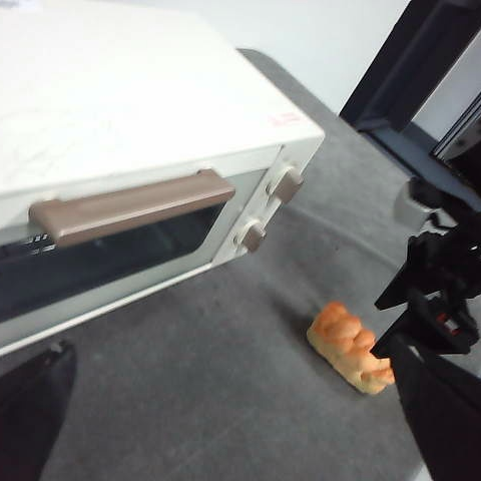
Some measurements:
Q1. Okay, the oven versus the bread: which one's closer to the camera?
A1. the oven

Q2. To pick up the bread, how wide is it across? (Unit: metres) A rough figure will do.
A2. 0.06 metres

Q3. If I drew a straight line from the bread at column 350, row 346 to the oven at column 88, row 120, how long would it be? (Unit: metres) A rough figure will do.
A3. 0.35 metres

